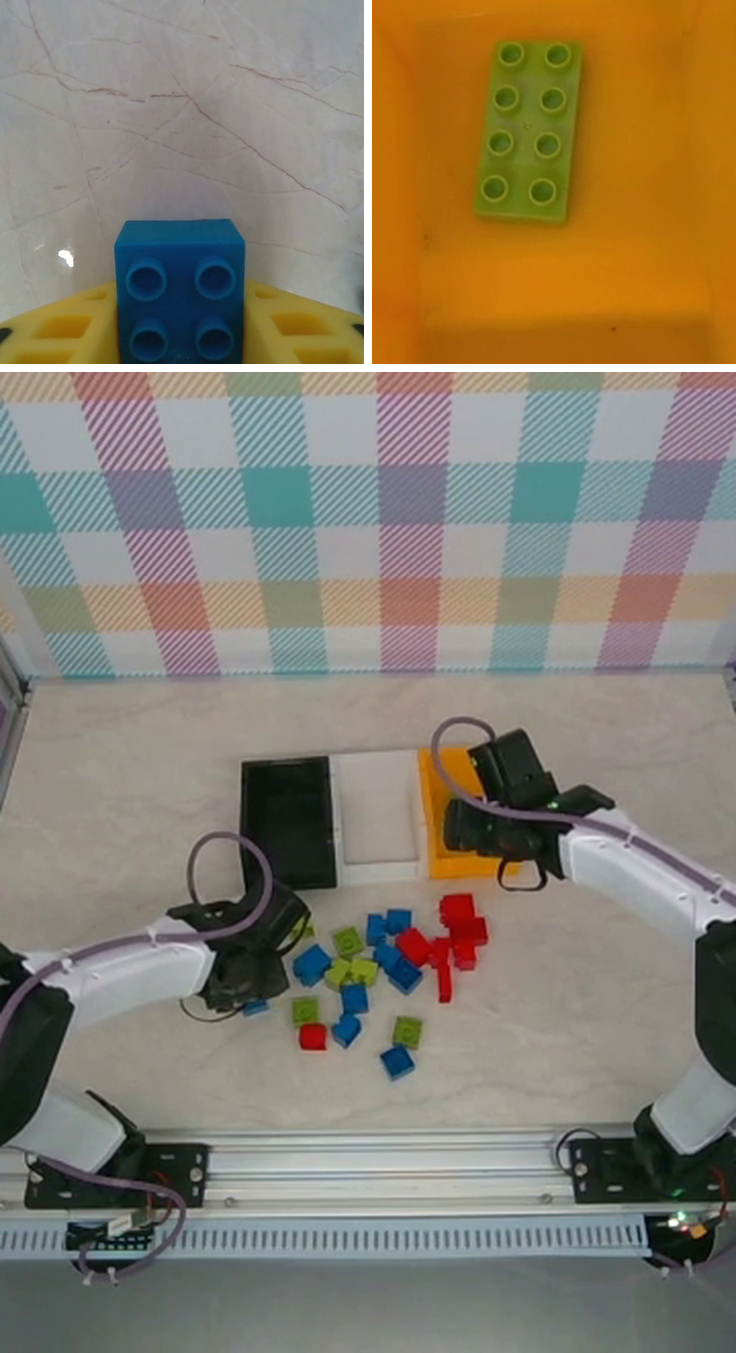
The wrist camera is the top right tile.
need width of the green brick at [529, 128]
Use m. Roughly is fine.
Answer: Roughly 0.03 m
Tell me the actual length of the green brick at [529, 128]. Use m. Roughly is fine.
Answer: Roughly 0.06 m
